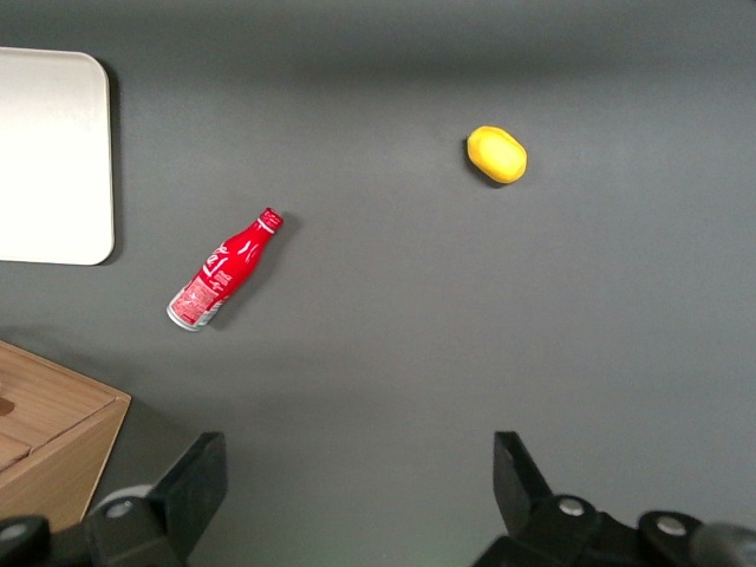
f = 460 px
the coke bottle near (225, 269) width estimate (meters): 0.050
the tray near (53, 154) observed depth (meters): 0.580
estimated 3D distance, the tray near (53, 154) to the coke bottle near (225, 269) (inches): 10.9
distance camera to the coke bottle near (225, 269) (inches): 21.8
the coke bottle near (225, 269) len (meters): 0.189
